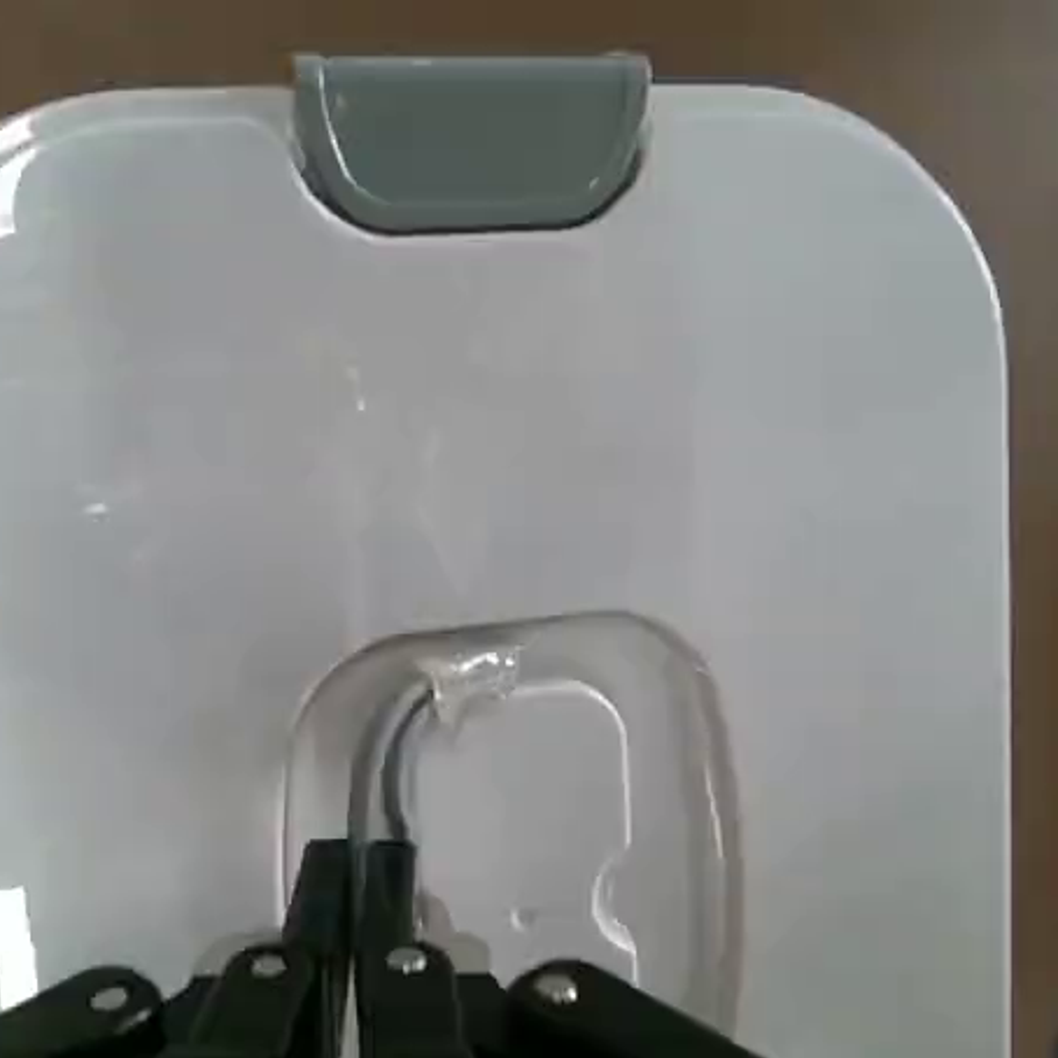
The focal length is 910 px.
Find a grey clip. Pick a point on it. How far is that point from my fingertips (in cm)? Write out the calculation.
Where the fingertips would meet: at (366, 879), depth ≈ 15.6 cm
Grey clip: at (471, 143), depth ≈ 16.4 cm
Ahead = object depth − fingertip depth = 16.4 − 15.6 = 0.8 cm
Right of the fingertips ≈ 1.9 cm
Down from the fingertips ≈ -13.1 cm
Straight-line distance = √(ahead² + right² + down²) = √(0.8² + 1.9² + (-13.1)²) = 13.3 cm
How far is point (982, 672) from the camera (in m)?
0.201
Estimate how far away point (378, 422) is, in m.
0.174
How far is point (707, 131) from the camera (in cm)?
17.6
